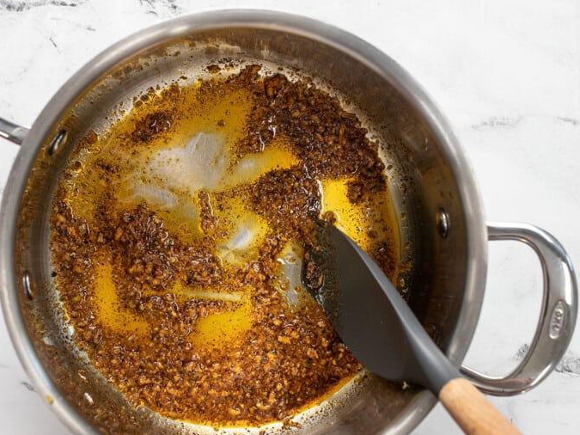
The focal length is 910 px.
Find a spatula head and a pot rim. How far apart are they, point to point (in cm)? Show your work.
Spatula head: pixel (375, 315), depth ≈ 49.4 cm
Pot rim: pixel (48, 126), depth ≈ 47.0 cm
Difference across the image ≈ 19.9 cm
Depth difference = 49.4 - 47.0 = 2.4 cm
Straight-line distance = √(difference across the image² + depth difference²) = √(19.9² + 2.4²) = 20.0 cm
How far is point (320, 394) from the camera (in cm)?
55.4
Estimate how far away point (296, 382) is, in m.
0.549
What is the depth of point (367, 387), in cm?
54.2
